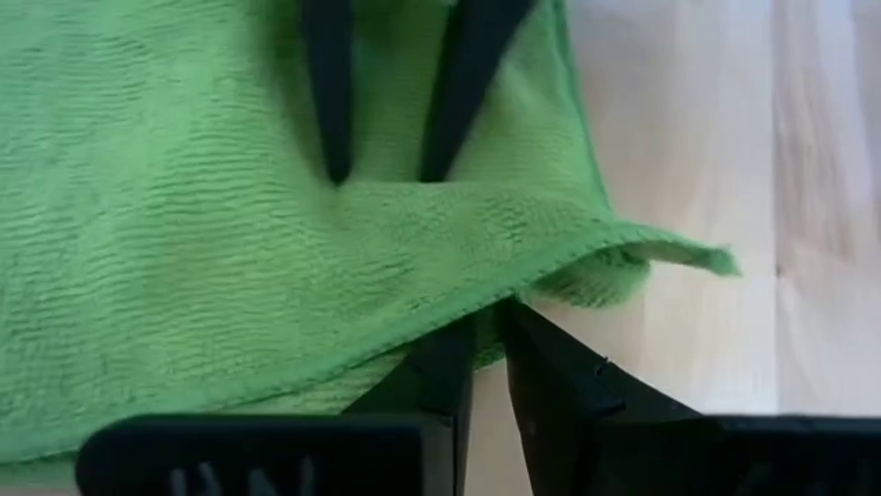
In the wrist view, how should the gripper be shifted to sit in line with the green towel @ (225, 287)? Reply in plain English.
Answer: Aiming the tool tip at the green towel @ (225, 287) without moving forward requires 5.9 cm left and 1.4 cm up.
